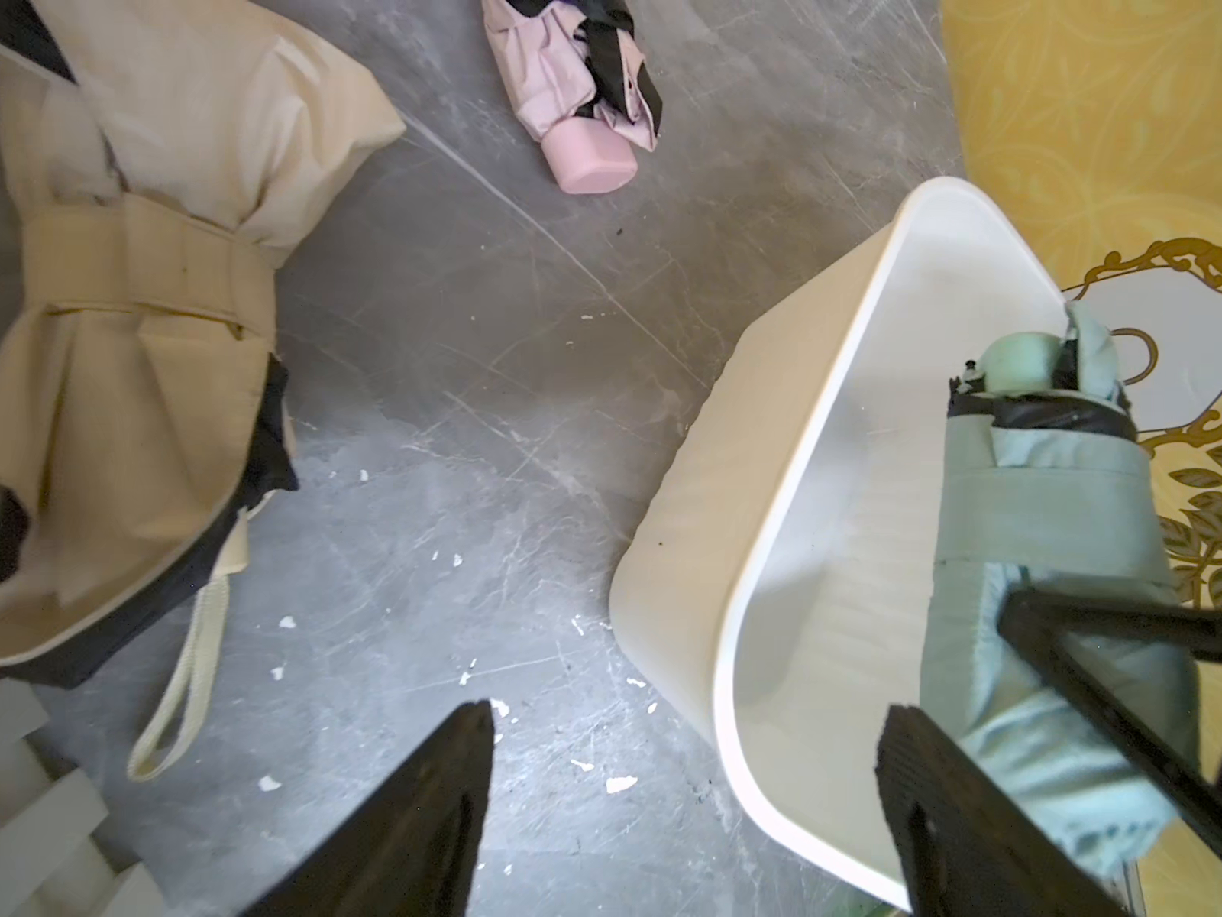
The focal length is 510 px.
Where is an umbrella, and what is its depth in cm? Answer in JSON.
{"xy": [571, 62], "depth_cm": 23.8}
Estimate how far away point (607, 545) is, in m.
0.270
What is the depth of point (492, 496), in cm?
24.5
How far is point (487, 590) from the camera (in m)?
0.240
